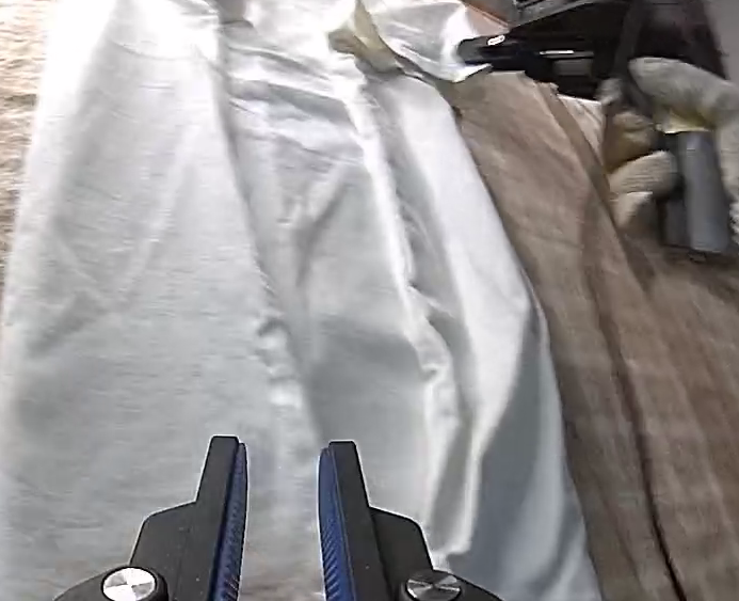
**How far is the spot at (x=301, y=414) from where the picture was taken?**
7.4 in from the camera.

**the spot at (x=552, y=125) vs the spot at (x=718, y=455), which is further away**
The farther one is the spot at (x=552, y=125).

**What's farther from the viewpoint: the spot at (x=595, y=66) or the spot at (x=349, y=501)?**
The spot at (x=595, y=66) lies farther out.

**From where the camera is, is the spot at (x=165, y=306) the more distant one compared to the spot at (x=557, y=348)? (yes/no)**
No

